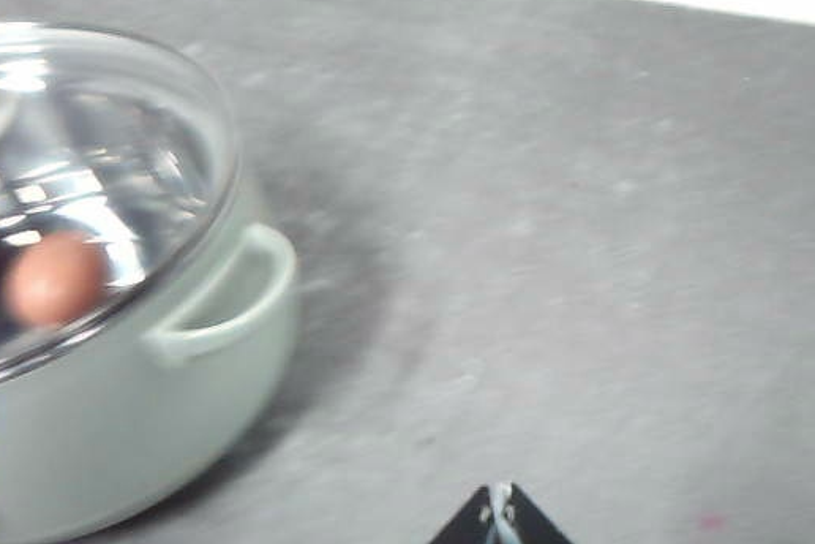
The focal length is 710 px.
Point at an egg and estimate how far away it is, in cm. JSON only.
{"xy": [52, 285], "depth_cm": 35.9}
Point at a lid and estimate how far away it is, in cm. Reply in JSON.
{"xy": [109, 163], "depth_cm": 40.5}
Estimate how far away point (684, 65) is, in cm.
62.5
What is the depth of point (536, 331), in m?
0.447
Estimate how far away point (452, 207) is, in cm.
51.6
